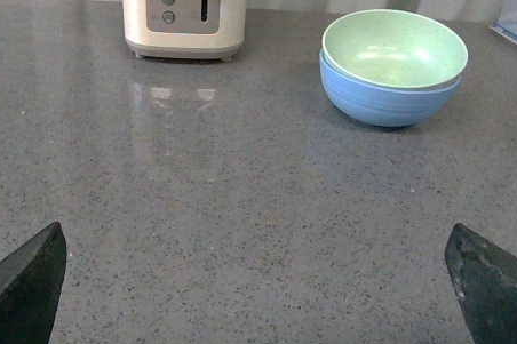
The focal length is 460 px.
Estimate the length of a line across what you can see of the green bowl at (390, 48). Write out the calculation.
Real size ≈ 13.2 cm
Edges: (323, 41), (466, 57)
Size in pixels = √((466 - 323)² + (57 - 41)²) = 144 px
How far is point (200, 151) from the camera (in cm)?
40.9
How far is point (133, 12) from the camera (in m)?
0.53
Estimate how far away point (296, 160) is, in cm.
40.1
